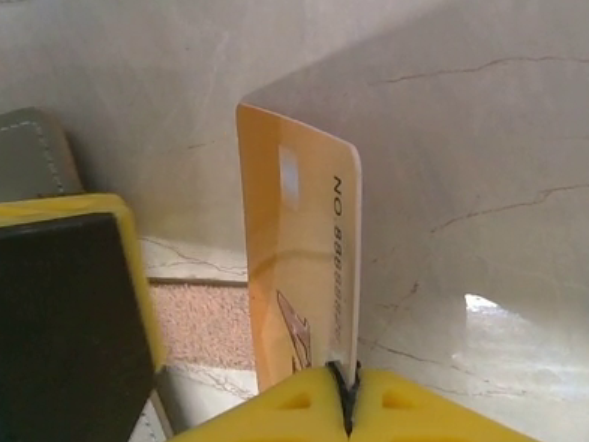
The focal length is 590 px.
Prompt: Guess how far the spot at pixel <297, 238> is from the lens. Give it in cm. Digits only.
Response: 10.9

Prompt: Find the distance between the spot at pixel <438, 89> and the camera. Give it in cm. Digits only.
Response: 10.0

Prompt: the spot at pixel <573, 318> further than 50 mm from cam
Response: Yes

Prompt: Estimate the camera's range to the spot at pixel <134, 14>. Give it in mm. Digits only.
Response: 124

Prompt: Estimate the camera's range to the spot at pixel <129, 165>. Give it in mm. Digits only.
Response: 139

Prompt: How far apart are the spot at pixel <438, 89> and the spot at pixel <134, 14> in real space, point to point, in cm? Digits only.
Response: 6.7

